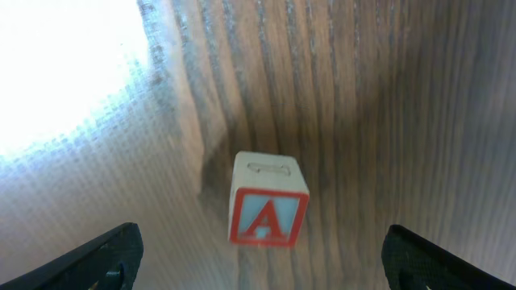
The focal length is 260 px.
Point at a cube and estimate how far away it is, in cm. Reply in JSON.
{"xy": [269, 197], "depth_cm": 10.5}
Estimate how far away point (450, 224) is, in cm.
16.2
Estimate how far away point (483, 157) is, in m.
0.141
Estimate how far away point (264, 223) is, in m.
0.110
